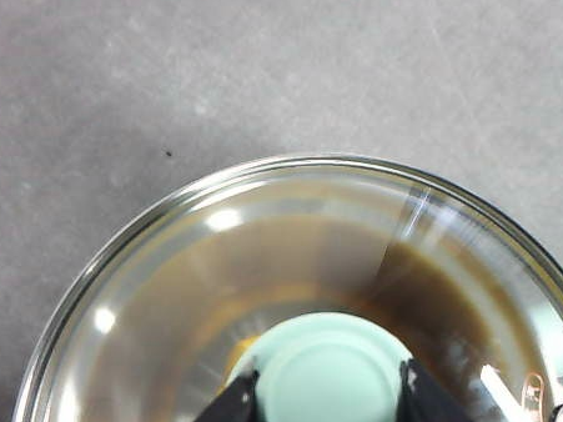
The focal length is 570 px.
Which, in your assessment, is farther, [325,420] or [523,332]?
[523,332]

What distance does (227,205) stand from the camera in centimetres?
16.7

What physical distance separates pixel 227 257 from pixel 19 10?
34.7 cm

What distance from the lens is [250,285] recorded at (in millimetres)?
162

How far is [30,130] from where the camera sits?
383 mm

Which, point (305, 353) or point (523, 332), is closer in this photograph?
point (305, 353)

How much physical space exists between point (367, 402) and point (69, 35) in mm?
383

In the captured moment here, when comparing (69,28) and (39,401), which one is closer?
(39,401)

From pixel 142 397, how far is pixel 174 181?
22.3cm

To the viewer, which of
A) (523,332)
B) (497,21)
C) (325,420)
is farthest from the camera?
(497,21)

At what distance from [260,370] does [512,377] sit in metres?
0.072

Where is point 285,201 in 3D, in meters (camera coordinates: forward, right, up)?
(0.168, 0.001, 0.003)

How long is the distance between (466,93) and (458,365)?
0.905ft

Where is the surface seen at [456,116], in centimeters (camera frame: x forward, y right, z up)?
(37.6, 11.7, 6.3)

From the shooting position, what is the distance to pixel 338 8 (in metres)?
0.418

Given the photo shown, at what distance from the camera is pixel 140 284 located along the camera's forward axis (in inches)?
6.32

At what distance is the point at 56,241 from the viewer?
1.144 ft

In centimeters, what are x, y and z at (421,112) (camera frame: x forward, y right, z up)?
(37.8, 9.4, 6.6)

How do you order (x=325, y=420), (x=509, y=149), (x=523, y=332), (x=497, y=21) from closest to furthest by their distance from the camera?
1. (x=325, y=420)
2. (x=523, y=332)
3. (x=509, y=149)
4. (x=497, y=21)

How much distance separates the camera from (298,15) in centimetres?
41.6

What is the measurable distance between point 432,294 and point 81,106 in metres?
0.301

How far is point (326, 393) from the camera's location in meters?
0.105

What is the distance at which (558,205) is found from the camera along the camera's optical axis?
0.346 meters
